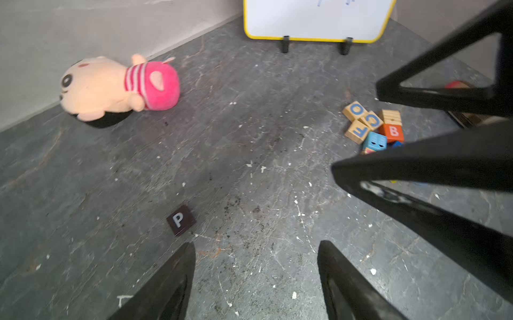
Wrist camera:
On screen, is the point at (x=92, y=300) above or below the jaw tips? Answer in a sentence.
In the photo, the point at (x=92, y=300) is below the jaw tips.

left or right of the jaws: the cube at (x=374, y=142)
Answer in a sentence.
Compared with the jaws, the cube at (x=374, y=142) is off to the right.

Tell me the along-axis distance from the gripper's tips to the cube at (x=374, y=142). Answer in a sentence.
Along the tool axis, the cube at (x=374, y=142) sits beyond the tool tip by 213 millimeters.

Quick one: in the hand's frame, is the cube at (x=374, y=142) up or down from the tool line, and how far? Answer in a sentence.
The up/down offset of the cube at (x=374, y=142) from the tool axis, in gripper coordinates, is 34 millimeters down.

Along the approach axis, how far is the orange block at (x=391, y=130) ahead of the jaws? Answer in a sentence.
The gripper's remaining advance to be level with the orange block at (x=391, y=130) is 234 millimeters.

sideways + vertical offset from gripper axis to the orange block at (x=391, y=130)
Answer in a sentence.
The in-plane displacement from the gripper axis to the orange block at (x=391, y=130) amounts to 236 millimeters right and 22 millimeters down.

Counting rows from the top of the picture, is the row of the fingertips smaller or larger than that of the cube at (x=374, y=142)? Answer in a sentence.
The row number is larger for the fingertips.

